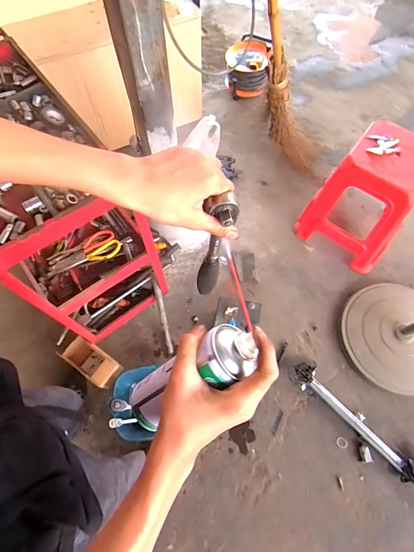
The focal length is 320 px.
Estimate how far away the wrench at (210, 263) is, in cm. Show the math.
Edges: (217, 195), (209, 293)
Actual span across the line of sight: about 13.7 cm
Apparent span = sqrt((217 - 209)^2 + (293 - 195)^2) = 98 px
Depth = focal length * actual span / apparent span = 320 * 13.7 / 98 = 44.7 cm
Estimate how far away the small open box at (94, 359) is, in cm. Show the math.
Edges: (69, 344), (113, 379)
Actual span across the line of sight: about 22.3 cm
Apparent span = sqrt((113 - 69)^2 + (379 - 344)^2) = 56 px
Depth = focal length * actual span / apparent span = 320 * 22.3 / 56 = 127.4 cm
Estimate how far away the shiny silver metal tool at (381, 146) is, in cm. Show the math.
Edges: (367, 148), (399, 153)
Actual span across the line of sight: about 11.7 cm
Apparent span = sqrt((399 - 367)^2 + (153 - 148)^2) = 32 px
Depth = focal length * actual span / apparent span = 320 * 11.7 / 32 = 117.0 cm
